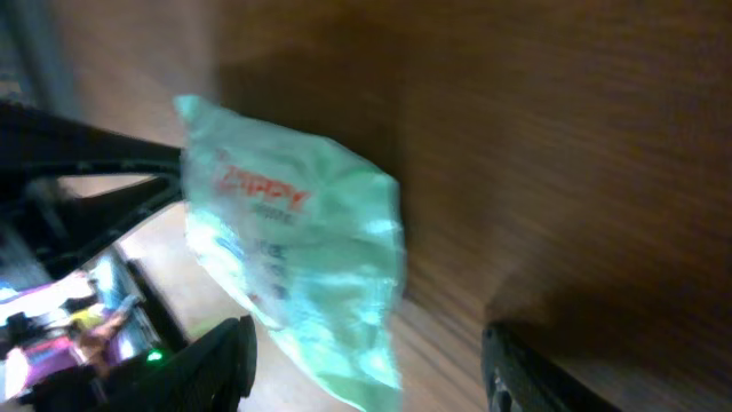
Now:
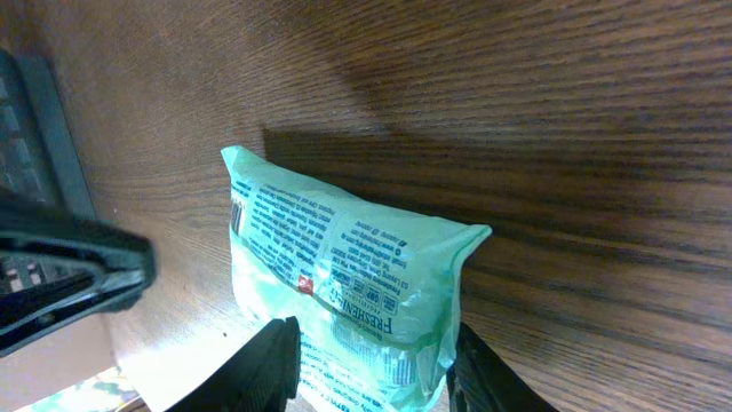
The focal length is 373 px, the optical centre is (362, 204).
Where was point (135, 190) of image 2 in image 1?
[108, 68]
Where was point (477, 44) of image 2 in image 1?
[426, 151]
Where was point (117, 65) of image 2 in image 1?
out of view
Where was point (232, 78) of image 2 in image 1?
[209, 28]
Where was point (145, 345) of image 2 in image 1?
hidden
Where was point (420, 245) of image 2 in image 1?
[332, 310]
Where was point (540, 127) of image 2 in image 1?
[455, 243]
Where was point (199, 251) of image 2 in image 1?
hidden
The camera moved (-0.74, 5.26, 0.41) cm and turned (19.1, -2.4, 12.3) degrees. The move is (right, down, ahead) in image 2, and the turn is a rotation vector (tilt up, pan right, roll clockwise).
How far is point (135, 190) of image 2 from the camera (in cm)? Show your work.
Match in image 1: (108, 68)
Lens distortion: small
Corrected for the turn = (108, 68) rotated by (-19.1, 2.4, -12.3) degrees = (131, 250)
Disparity in y = 250 - 190 = 60 px
Pixels from centre = 250 - 204 = 46 px
Depth = (focal length · move down - pixels from centre · move ahead) / disparity = (373 · 5.26 - 46 · 0.41) / 60 = (1961.98 - 18.86) / 60 = 1943.12 / 60 = 32.4 cm
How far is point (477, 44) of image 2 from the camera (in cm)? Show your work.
Match in image 1: (426, 151)
Lens distortion: small
Corrected for the turn = (426, 151) rotated by (-19.1, 2.4, -12.3) degrees = (443, 261)
Disparity in y = 261 - 44 = 217 px
Pixels from centre = 261 - 204 = 57 px
Depth = (focal length · move down - pixels from centre · move ahead) / disparity = (373 · 5.26 - 57 · 0.41) / 217 = (1961.98 - 23.37) / 217 = 1938.61 / 217 = 8.9 cm
